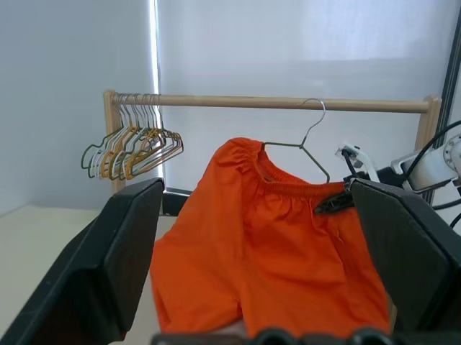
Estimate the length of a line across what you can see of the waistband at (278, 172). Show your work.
Actual size ≈ 12.9 cm
Opposite edges: (251, 159), (326, 196)
Size in pixels = √((326 − 251)² + (196 − 159)²) = 84 px
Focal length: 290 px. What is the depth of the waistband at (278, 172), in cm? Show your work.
Depth = focal length × actual size / size in pixels = 290 × 12.9 / 84 = 44.5 cm
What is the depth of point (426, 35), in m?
0.985
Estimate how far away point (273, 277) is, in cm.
42.5
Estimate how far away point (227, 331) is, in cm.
35.9
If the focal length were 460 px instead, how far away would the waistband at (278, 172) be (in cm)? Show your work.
Depth = focal length × actual size / size in pixels = 460 × 12.9 / 84 = 70.6 cm
